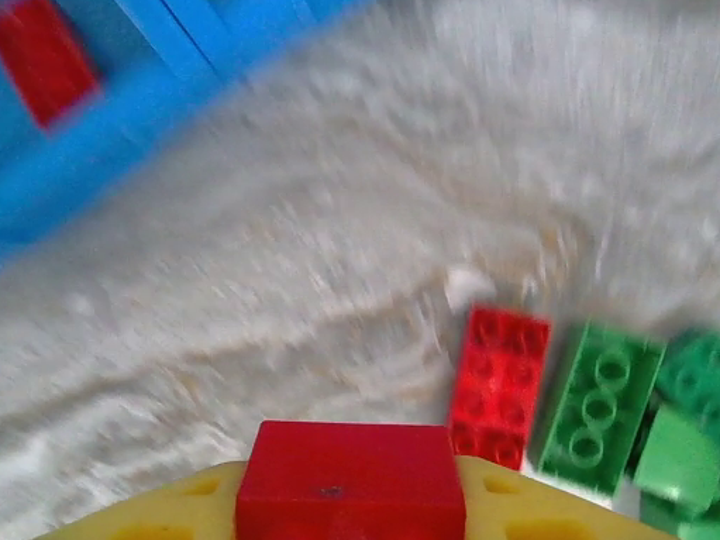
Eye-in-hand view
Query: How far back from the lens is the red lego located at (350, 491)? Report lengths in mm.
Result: 72
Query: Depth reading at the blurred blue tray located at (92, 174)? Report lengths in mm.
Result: 219
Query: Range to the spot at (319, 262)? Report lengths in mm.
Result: 250
